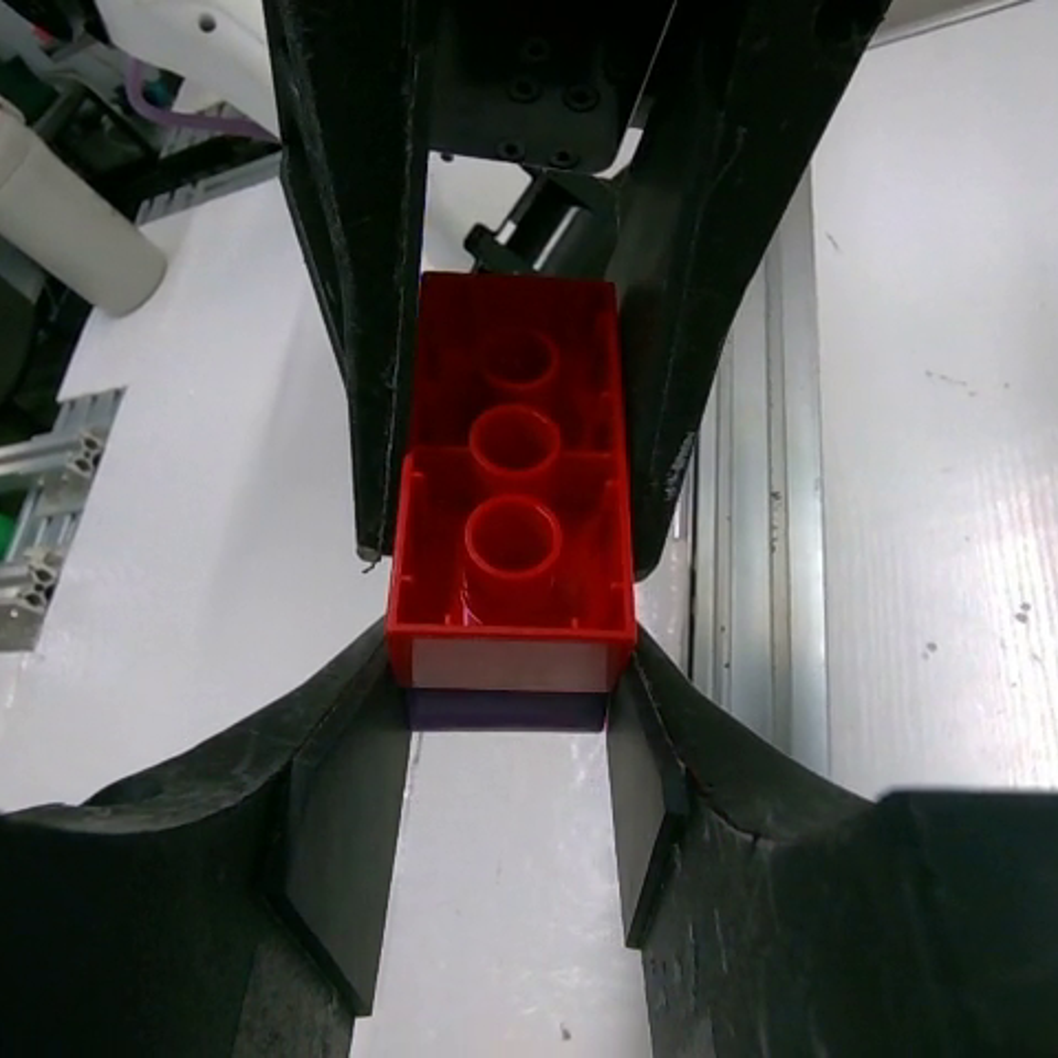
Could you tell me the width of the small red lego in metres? Somewhere near 0.031 m.
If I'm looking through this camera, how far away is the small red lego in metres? Looks like 0.125 m.
